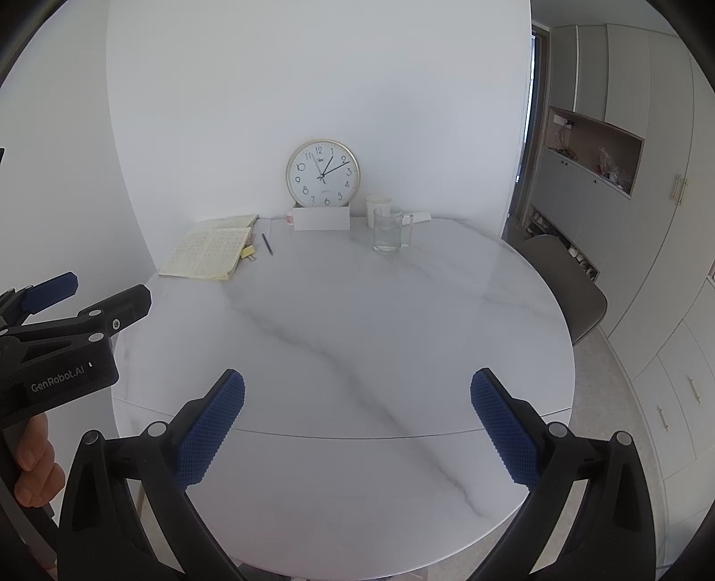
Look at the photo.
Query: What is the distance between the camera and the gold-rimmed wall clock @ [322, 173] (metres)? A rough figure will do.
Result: 0.86
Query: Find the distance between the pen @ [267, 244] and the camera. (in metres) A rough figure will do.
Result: 0.86
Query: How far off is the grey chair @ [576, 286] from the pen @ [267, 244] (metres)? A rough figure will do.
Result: 0.97
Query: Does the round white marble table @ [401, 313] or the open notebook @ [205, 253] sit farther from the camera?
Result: open notebook
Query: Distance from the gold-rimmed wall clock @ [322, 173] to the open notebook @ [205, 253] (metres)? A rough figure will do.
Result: 0.46
